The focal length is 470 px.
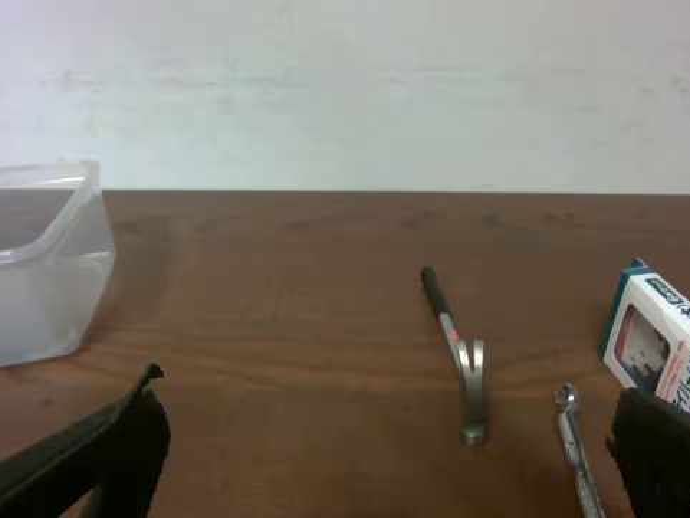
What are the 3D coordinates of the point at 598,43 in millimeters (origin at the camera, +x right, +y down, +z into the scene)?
(279, -236, 485)

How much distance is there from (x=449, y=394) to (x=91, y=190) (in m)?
0.340

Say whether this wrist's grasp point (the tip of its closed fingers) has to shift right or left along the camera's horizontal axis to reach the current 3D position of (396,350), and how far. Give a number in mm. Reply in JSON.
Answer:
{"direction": "right", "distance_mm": 32}

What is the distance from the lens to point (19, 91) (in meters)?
0.604

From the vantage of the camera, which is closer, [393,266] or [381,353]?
[381,353]

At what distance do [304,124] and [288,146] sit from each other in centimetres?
3.6

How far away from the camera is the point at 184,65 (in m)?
0.558

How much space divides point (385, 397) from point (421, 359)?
47mm

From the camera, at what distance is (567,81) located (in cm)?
51.0

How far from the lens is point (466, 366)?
0.308 meters

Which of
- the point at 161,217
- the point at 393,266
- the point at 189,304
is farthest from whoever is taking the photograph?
the point at 161,217

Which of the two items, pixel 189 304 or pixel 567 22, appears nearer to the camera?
pixel 189 304

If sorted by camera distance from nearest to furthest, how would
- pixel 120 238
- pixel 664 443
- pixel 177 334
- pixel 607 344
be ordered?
pixel 664 443
pixel 607 344
pixel 177 334
pixel 120 238

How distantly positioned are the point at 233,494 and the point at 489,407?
16.6 centimetres

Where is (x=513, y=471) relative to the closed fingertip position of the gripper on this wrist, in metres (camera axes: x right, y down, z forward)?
(0.091, 0.089, 0.169)

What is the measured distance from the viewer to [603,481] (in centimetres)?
25.2

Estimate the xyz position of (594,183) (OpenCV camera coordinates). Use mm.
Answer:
(319, -97, 569)

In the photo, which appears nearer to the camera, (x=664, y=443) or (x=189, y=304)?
(x=664, y=443)

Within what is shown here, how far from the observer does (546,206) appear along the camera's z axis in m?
0.557

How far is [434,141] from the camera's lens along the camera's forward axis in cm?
56.9

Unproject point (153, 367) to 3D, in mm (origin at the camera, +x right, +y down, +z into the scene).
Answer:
(-140, 80, 355)

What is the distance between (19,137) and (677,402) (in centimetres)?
76.5

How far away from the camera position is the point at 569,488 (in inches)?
9.89

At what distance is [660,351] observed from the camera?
26.6cm

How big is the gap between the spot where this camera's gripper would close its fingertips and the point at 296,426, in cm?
22.6

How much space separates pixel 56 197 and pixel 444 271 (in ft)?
1.204

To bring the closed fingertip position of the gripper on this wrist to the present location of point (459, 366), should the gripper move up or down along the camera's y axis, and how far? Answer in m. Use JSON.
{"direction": "down", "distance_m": 0.038}
